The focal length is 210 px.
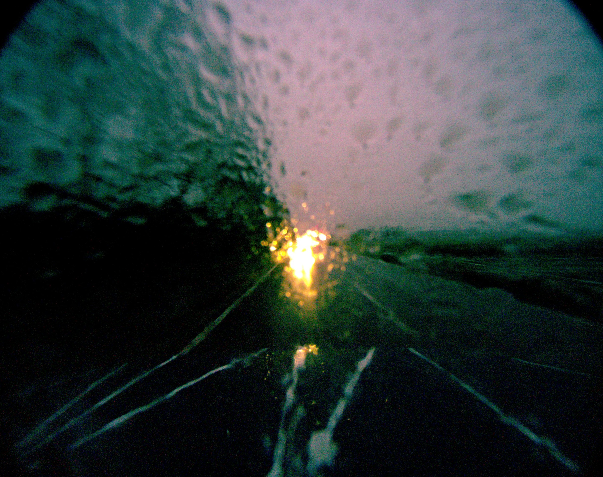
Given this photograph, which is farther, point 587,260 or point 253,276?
point 587,260

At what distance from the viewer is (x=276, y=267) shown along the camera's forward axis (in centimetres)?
1248

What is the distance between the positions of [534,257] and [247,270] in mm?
35223

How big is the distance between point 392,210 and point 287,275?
7.85 meters

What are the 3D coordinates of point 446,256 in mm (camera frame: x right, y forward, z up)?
(20685, 30555, -2210)

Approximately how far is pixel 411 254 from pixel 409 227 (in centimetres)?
3758

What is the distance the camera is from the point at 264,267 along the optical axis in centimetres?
1391

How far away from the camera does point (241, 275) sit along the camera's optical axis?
448 inches

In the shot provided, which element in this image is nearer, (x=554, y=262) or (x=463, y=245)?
(x=554, y=262)

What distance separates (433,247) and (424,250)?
26.3 feet

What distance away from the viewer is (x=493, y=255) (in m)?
30.5

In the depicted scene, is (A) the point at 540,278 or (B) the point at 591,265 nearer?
(A) the point at 540,278

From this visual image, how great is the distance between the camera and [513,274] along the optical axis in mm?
15098

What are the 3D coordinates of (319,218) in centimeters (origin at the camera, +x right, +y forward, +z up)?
(22, 272, 29)

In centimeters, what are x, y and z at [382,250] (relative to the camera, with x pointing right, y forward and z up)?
(1745, 4629, -212)

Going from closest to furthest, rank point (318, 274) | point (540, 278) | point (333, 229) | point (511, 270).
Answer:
point (333, 229)
point (318, 274)
point (540, 278)
point (511, 270)

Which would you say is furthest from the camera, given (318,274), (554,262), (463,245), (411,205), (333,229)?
(463,245)

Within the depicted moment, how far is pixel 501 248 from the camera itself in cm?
4391

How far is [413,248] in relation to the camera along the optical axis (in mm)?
49753

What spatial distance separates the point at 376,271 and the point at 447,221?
879 cm

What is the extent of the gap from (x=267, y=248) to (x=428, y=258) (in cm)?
2439

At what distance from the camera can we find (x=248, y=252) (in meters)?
27.6

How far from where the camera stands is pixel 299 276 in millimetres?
9471
